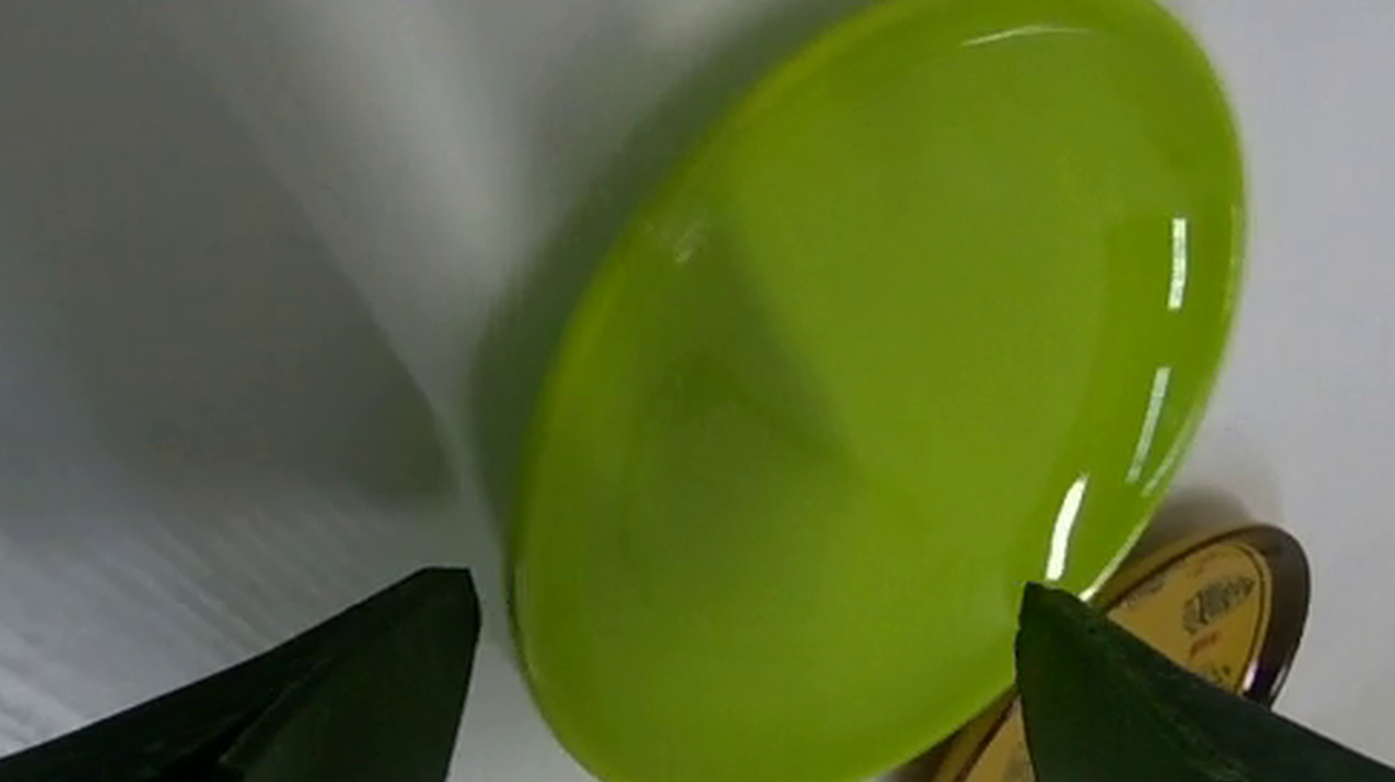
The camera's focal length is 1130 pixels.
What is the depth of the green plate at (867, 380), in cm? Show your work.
Real size ≈ 14.7 cm
Edge pixels: (558, 738), (1190, 38)
Size in the image = √((1190 - 558)² + (738 - 38)²) = 943 px
Distance = focal length · real size / size in the image = 1130 · 14.7 / 943 = 17.6 cm
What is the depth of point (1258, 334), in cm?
26.2
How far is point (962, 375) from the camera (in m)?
0.197
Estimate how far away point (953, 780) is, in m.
0.262
